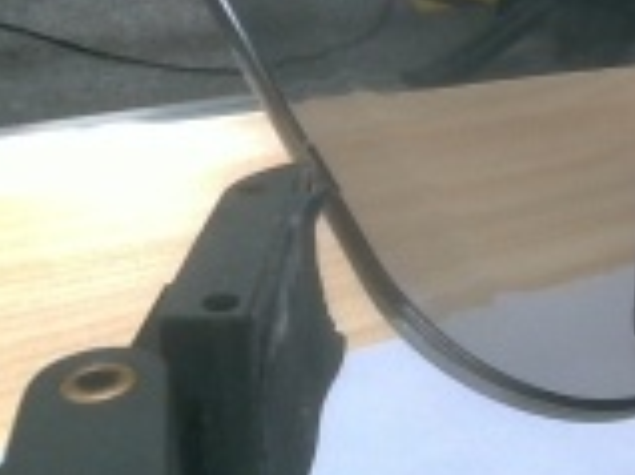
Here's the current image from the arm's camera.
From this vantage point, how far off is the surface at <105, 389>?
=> approx. 69 millimeters
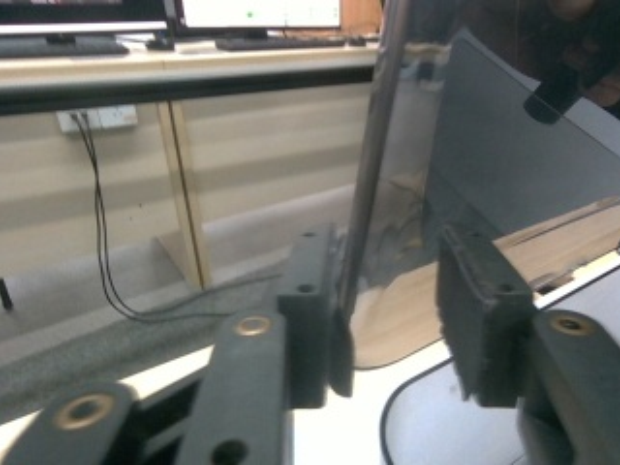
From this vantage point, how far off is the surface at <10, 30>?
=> approx. 1229 millimeters
